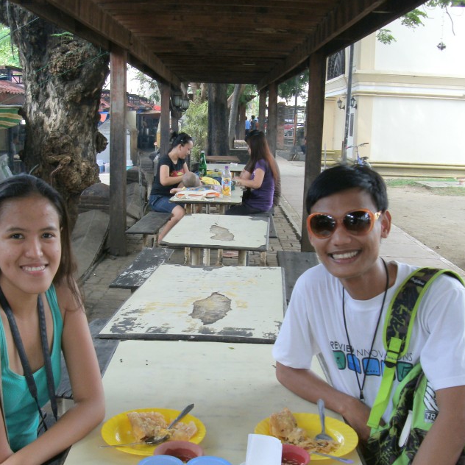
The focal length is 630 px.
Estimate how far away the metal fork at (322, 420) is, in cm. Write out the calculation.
Opposite edges: (318, 399), (328, 441)
Actual span ≈ 12.1 cm
Span in pixels = √((328 − 318)² + (441 − 399)²) = 43 px
Distance = focal length × actual span ÷ span in pixels = 630 × 12.1 ÷ 43 = 177.3 cm
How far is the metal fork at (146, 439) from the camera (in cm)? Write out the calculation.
Opposite edges: (104, 447), (194, 403)
Actual span ≈ 27.4 cm
Span in pixels = √((194 − 104)² + (447 − 403)²) = 100 px
Distance = focal length × actual span ÷ span in pixels = 630 × 27.4 ÷ 100 = 172.6 cm
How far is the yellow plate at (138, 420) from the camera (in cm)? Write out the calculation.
Opposite edges: (100, 432), (206, 432)
Actual span ≈ 29.2 cm
Span in pixels = 206 − 100 = 106 px
Distance = focal length × actual span ÷ span in pixels = 630 × 29.2 ÷ 106 = 173.5 cm
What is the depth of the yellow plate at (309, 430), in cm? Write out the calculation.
Opposite edges: (268, 417), (349, 455)
Actual span ≈ 25.6 cm
Span in pixels = √((349 − 268)² + (455 − 417)²) = 89 px
Distance = focal length × actual span ÷ span in pixels = 630 × 25.6 ÷ 89 = 181.2 cm
